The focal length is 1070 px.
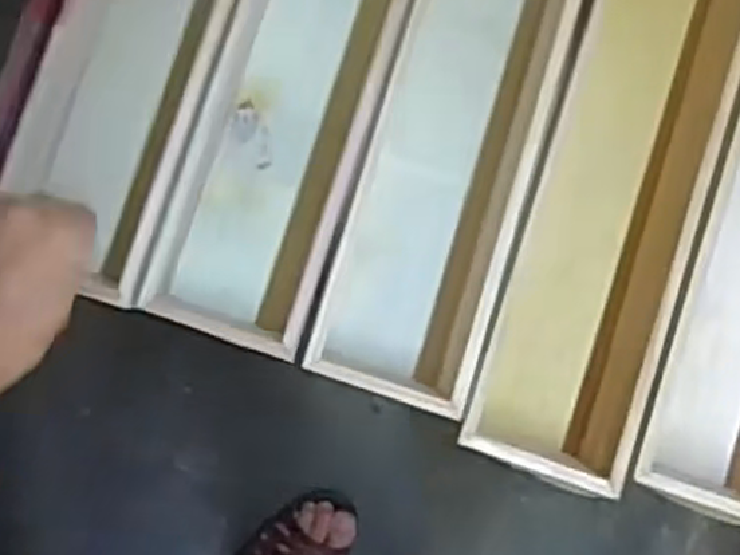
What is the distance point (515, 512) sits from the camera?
1197mm

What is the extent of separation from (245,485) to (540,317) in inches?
21.26

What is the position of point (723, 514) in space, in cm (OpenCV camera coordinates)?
(21.0, 13.7, 67.6)

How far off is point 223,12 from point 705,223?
0.32 m

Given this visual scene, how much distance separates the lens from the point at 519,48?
2.420 feet

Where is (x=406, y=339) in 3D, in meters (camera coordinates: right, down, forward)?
(0.024, 0.039, 0.745)

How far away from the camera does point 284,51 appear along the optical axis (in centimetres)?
72.3

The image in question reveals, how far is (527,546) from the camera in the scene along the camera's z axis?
3.943 feet

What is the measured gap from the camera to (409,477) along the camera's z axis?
118.0cm

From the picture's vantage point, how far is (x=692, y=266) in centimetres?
67.3

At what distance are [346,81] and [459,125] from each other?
3.27 inches

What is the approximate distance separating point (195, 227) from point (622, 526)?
2.224 ft

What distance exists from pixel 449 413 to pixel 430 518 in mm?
548

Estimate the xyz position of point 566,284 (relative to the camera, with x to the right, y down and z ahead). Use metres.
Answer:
(0.133, 0.002, 0.746)

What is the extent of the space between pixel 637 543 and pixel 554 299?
1.798ft

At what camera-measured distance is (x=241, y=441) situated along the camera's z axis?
1.18m

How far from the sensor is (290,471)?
1.18 metres

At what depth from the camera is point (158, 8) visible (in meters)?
0.74
